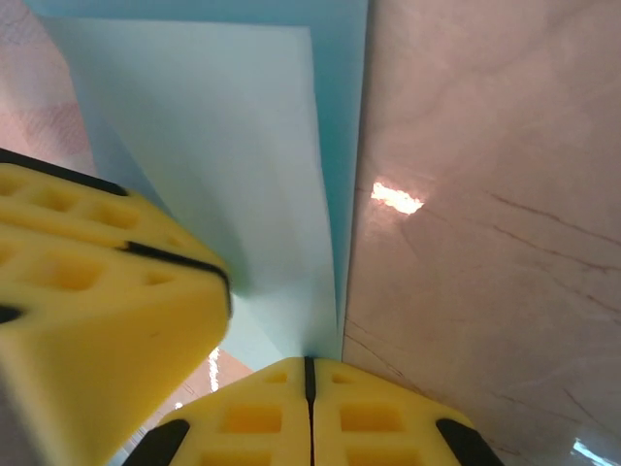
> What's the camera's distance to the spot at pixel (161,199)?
It's about 10.0 cm away.
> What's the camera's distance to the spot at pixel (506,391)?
It's about 6.3 cm away.
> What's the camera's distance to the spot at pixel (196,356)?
It's about 7.6 cm away.
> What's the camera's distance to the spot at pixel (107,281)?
It's about 6.4 cm away.
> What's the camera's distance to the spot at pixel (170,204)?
It's about 9.7 cm away.
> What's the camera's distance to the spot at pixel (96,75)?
It's about 9.5 cm away.
